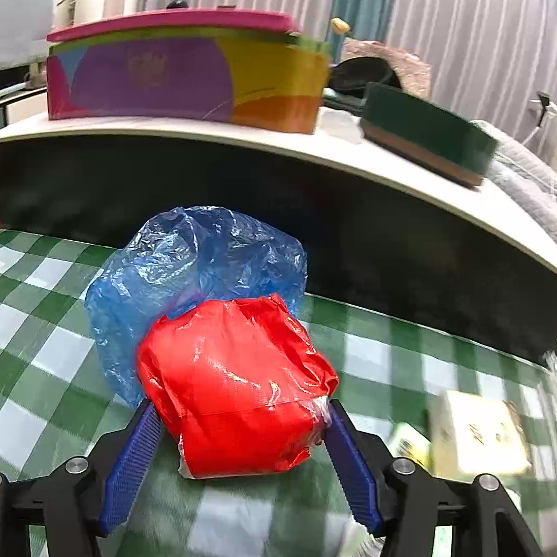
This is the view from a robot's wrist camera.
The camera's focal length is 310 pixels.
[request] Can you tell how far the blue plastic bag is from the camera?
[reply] About 12.3 centimetres.
